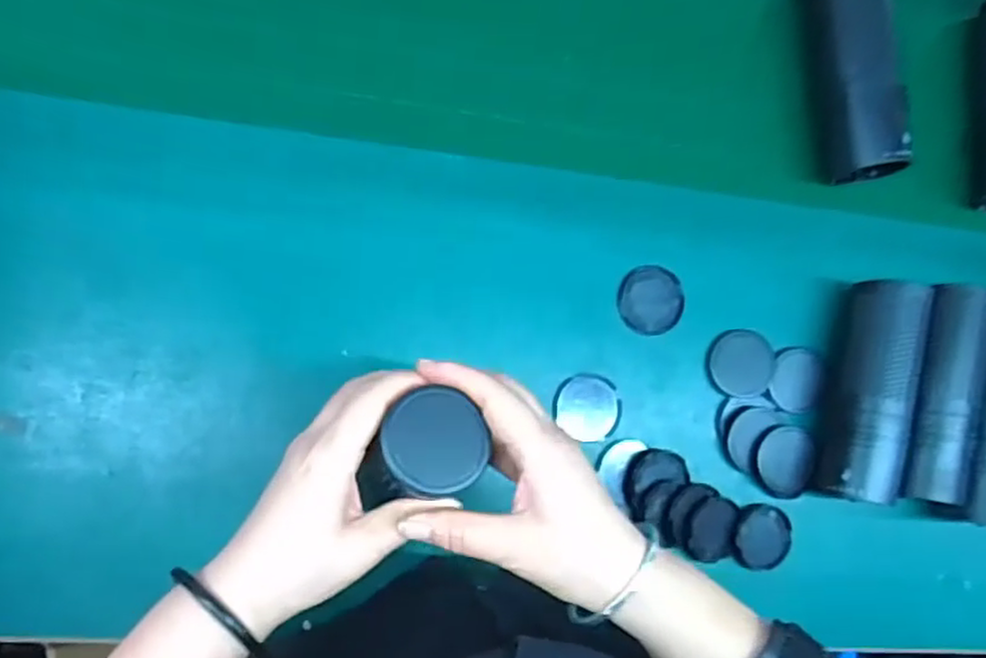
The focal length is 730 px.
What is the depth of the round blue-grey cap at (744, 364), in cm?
54.8
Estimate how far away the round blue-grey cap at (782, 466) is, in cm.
54.6
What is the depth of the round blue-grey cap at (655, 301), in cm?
53.8
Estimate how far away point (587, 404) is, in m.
0.528
